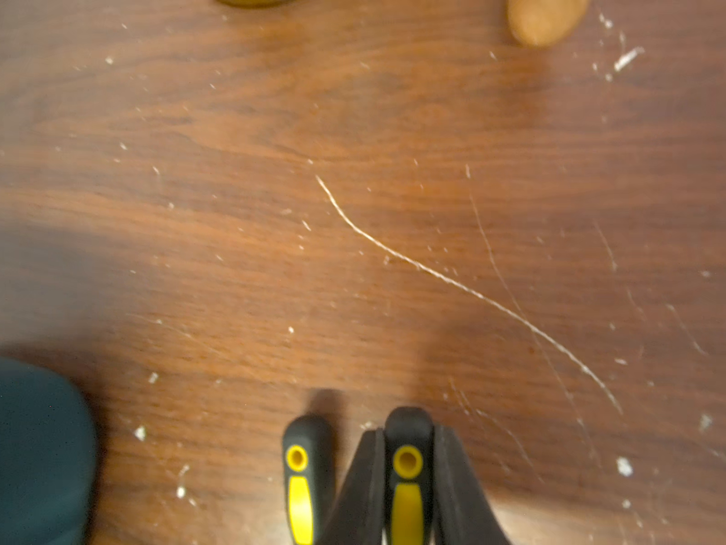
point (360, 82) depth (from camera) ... 14.5 centimetres
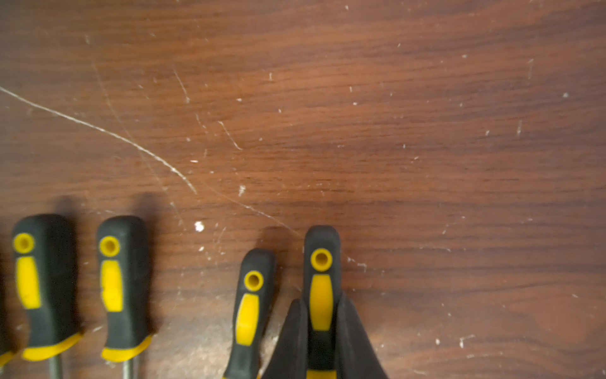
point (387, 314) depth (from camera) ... 11.1 centimetres
